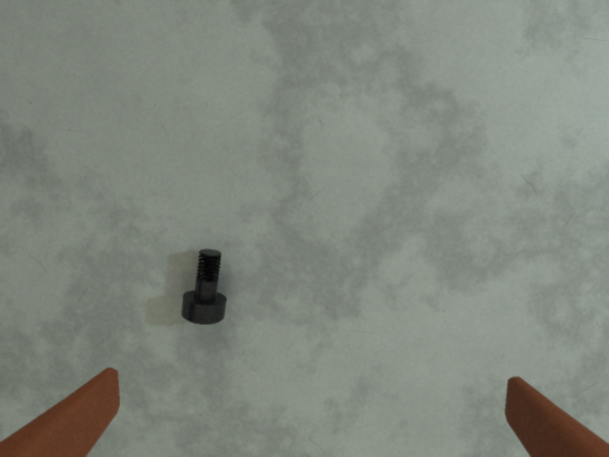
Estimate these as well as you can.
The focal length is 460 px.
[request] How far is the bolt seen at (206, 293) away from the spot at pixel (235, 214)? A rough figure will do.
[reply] 2 in
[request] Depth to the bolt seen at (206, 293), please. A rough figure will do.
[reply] 9 in
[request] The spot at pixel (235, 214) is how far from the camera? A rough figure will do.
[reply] 10 in
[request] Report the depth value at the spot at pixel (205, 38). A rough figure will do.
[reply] 9 in
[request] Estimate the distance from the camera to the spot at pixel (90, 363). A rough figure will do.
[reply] 10 in
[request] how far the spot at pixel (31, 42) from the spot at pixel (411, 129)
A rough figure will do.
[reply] 8 in
